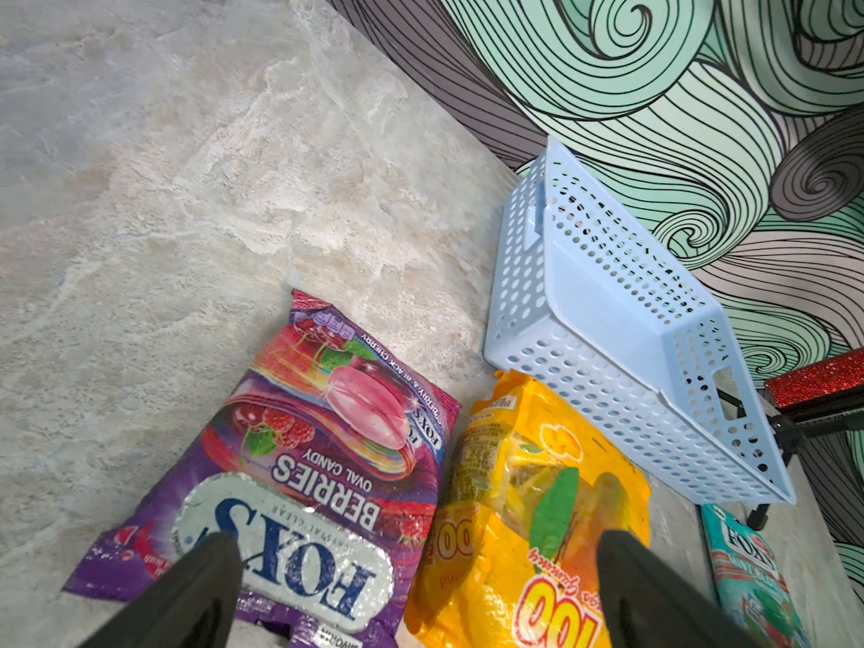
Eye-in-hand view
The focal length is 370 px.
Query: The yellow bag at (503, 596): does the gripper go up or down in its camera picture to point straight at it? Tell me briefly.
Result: Down, in the camera frame.
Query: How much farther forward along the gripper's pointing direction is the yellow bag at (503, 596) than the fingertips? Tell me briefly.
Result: Something like 45 millimetres.
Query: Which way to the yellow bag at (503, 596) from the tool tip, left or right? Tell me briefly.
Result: Right, that's it.
